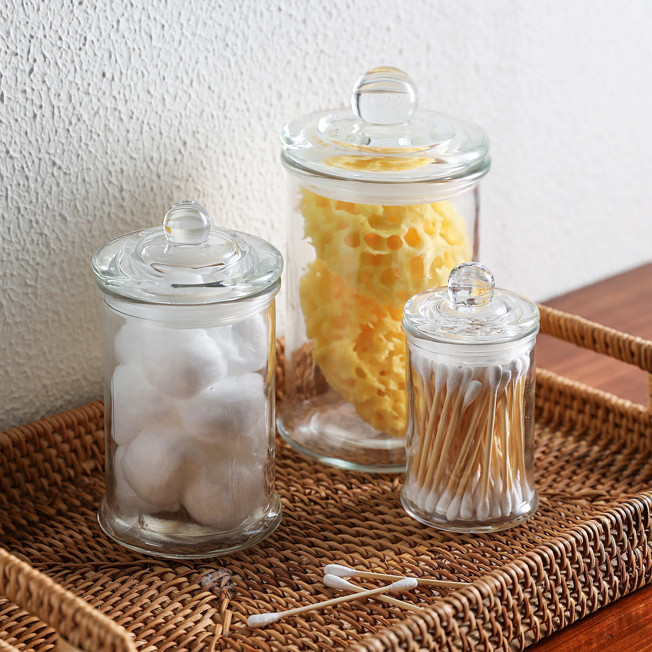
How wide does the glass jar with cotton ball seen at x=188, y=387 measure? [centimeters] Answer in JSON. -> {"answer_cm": 7.3}
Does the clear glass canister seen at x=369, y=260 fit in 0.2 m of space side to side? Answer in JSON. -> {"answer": true}
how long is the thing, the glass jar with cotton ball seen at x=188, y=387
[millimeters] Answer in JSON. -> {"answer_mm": 154}
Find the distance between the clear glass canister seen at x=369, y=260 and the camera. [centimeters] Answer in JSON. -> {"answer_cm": 63.5}
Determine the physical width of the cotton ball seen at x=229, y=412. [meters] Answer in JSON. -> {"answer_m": 0.038}
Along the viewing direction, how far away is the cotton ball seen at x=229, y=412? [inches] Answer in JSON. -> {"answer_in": 22.8}
